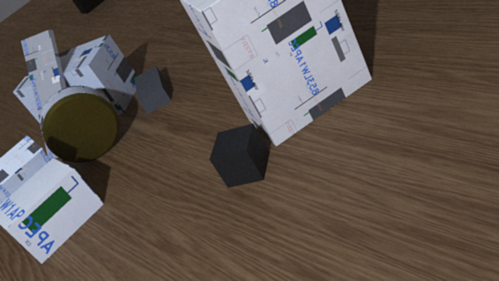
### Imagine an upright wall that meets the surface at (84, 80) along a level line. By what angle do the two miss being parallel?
0°

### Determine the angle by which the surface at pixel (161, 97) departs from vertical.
0°

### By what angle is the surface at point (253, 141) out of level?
90°

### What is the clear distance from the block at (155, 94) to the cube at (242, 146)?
18.6 cm

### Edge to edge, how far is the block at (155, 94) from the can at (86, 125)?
3.1 cm

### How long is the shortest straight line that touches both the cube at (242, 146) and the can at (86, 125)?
18.0 cm

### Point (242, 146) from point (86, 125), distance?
23.5 cm

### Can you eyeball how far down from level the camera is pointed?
33°

